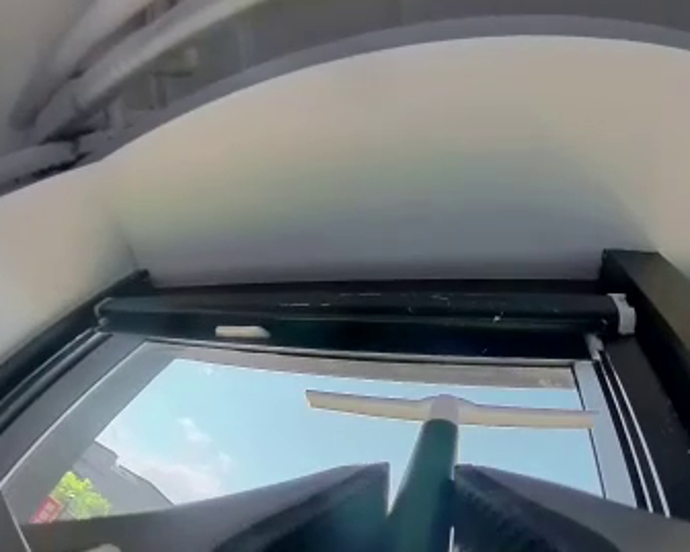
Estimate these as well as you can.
How far is the spot at x=446, y=60 from where the picture was taken in inches? Roughly is fine. Leave out the unit. -> 12
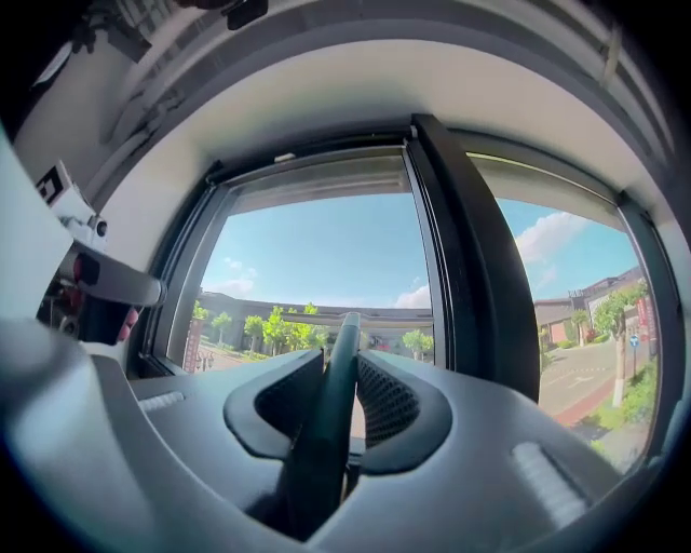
How far is the spot at x=225, y=188 from where the picture was taken in inches? Roughly is fine. Leave out the unit. -> 24
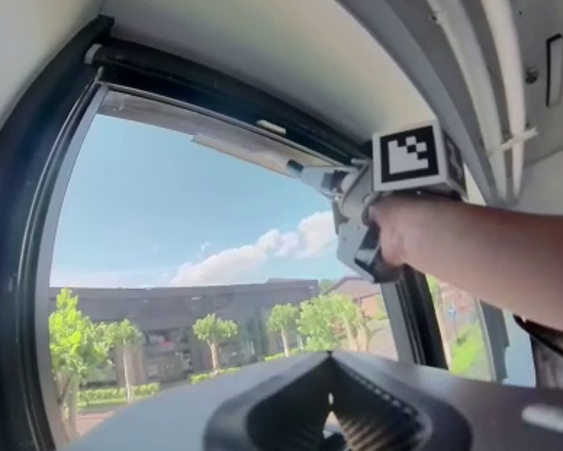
How far is the spot at x=273, y=74 from where the picture was taken in inches? Roughly is fine. Leave out the unit. -> 21
